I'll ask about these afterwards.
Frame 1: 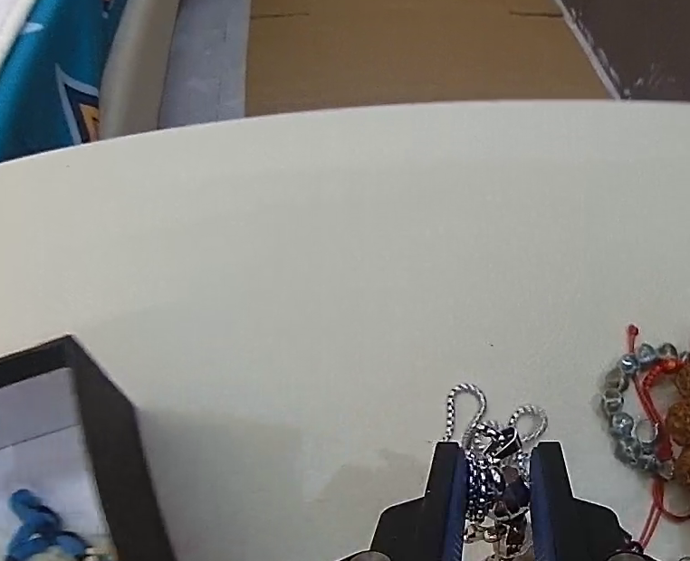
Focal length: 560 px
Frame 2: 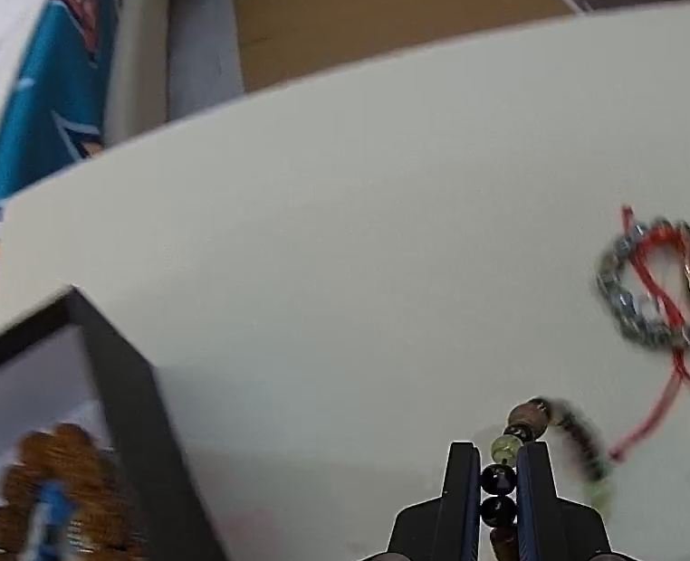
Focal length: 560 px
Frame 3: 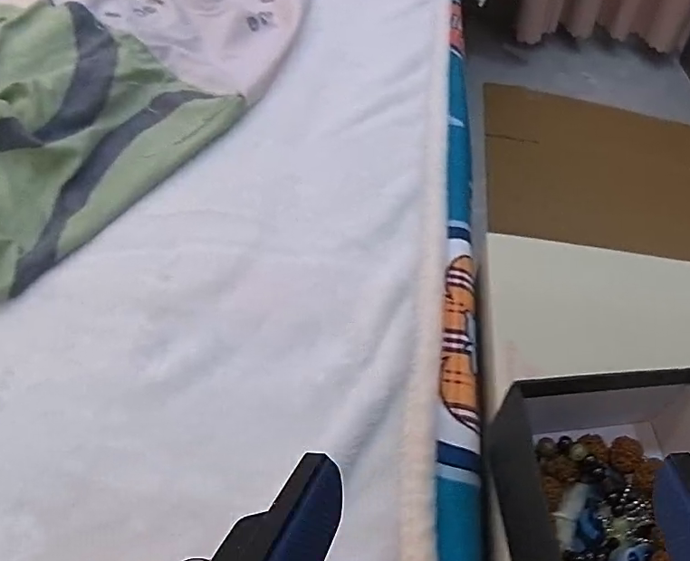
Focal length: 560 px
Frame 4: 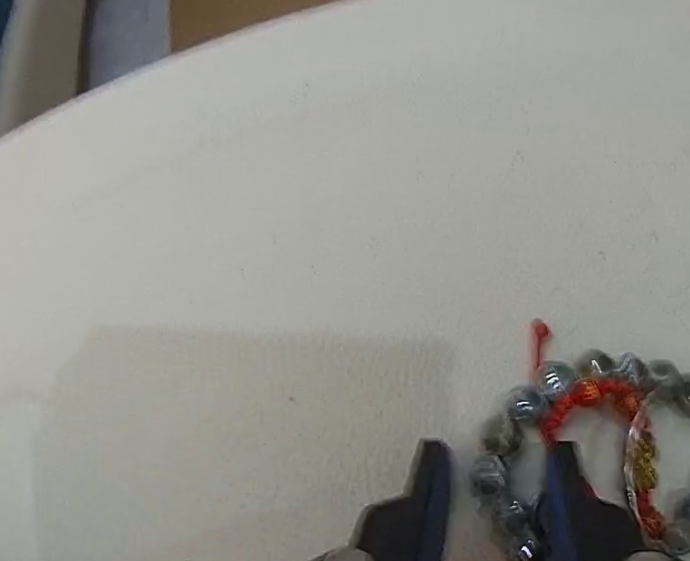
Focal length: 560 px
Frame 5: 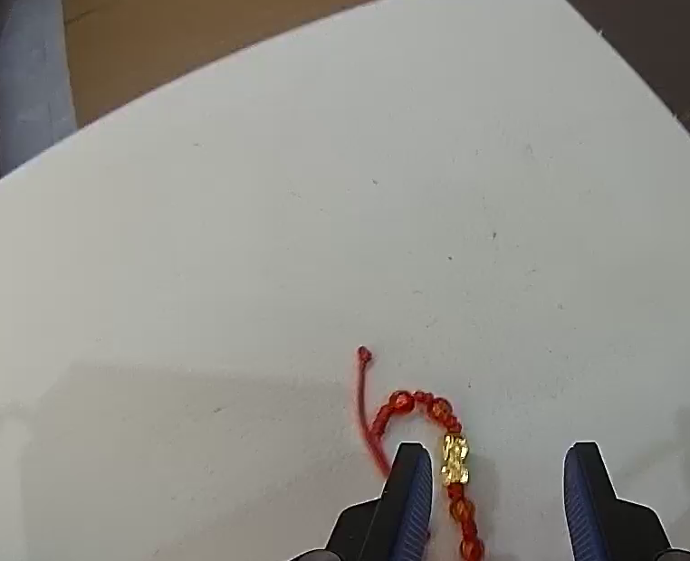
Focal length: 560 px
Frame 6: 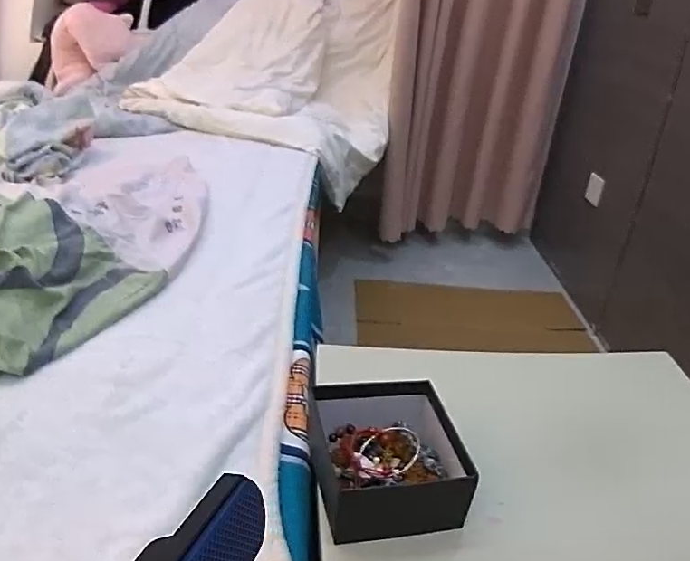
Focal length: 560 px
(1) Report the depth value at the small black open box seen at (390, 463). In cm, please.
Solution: 41.7 centimetres or so.
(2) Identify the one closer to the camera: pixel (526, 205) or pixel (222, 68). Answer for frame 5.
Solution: Should be pixel (526, 205).
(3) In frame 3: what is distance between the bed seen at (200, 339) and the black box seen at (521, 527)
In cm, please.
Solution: My estimate is 19.4 centimetres.
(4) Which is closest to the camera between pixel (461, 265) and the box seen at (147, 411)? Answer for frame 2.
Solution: The nearer one is the box seen at (147, 411).
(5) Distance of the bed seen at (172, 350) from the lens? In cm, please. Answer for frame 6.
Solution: Close to 56.3 centimetres.
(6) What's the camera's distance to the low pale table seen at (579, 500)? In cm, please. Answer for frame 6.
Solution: Estimated at 41.3 centimetres.
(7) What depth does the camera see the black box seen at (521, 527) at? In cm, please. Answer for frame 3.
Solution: Around 21.0 centimetres.
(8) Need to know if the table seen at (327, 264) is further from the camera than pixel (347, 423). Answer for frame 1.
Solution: Yes.
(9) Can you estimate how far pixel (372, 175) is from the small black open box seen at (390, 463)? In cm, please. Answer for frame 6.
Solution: Close to 145.1 centimetres.
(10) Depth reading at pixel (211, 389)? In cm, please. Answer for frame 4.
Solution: Approximately 13.6 centimetres.
